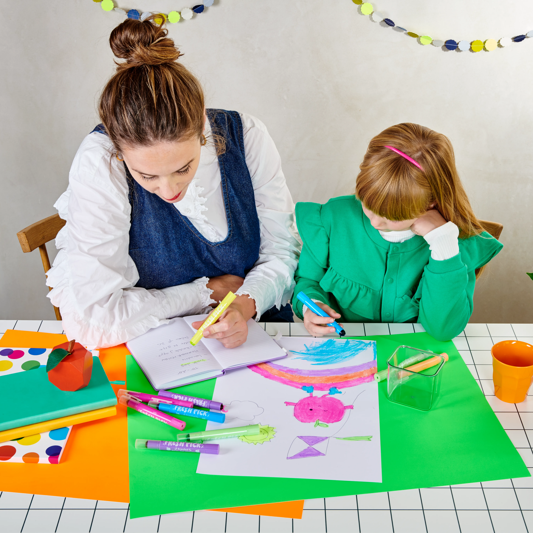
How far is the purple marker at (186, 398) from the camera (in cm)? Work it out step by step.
Edge pixels: (158, 392), (223, 407)
Real size across the view ≈ 12.6 cm
Apparent size = √((223 - 158)² + (407 - 392)²) = 67 px
Focal length ≈ 490 px
Depth = focal length · real size / apparent size = 490 · 12.6 / 67 = 92.1 cm
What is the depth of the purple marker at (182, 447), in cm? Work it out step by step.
Edge pixels: (135, 444), (219, 449)
Real size across the view ≈ 14.4 cm
Apparent size = √((219 - 135)² + (449 - 444)²) = 84 px
Depth = focal length · real size / apparent size = 490 · 14.4 / 84 = 84.0 cm
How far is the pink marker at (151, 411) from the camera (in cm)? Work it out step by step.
Edge pixels: (118, 396), (184, 426)
Real size across the view ≈ 13.5 cm
Apparent size = √((184 - 118)² + (426 - 396)²) = 72 px
Depth = focal length · real size / apparent size = 490 · 13.5 / 72 = 91.9 cm
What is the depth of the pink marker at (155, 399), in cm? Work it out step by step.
Edge pixels: (118, 392), (193, 406)
Real size across the view ≈ 14.6 cm
Apparent size = √((193 - 118)² + (406 - 392)²) = 76 px
Depth = focal length · real size / apparent size = 490 · 14.6 / 76 = 94.1 cm
